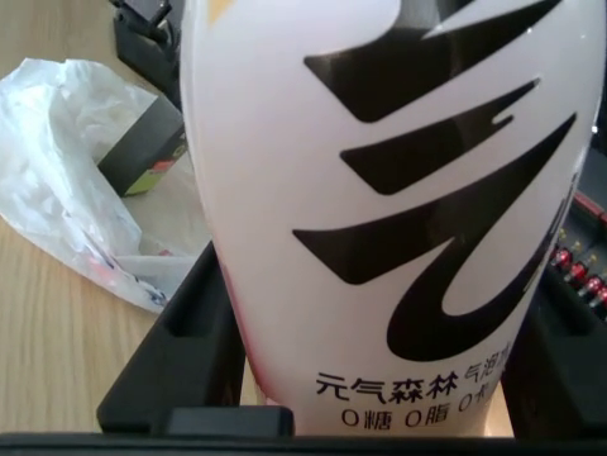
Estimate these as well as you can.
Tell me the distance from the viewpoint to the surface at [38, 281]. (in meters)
0.253
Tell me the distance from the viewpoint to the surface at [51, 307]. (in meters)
0.247
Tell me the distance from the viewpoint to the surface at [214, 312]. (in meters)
0.090
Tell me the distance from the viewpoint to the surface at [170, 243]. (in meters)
0.391
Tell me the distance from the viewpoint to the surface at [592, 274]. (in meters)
2.081
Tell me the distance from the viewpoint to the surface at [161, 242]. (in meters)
0.380
